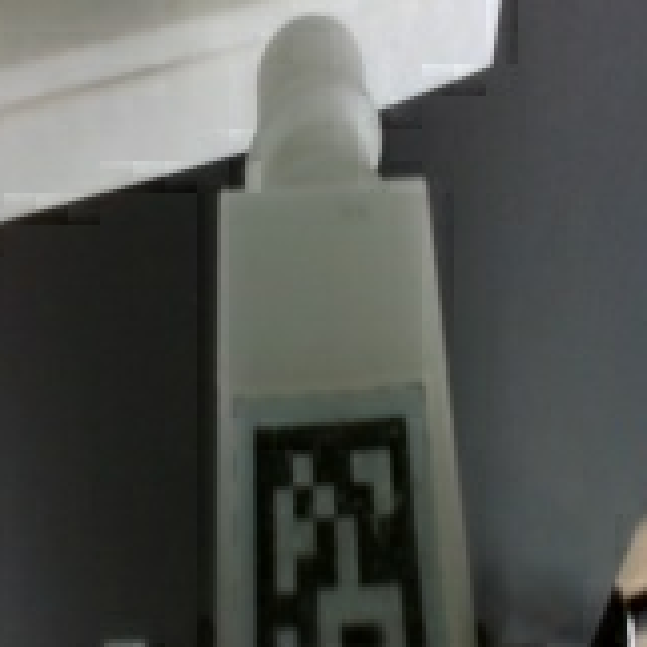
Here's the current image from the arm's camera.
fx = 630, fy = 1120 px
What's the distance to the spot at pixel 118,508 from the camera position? 31.0 cm
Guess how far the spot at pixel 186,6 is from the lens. 17.3 cm
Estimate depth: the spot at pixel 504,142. 25.1 cm
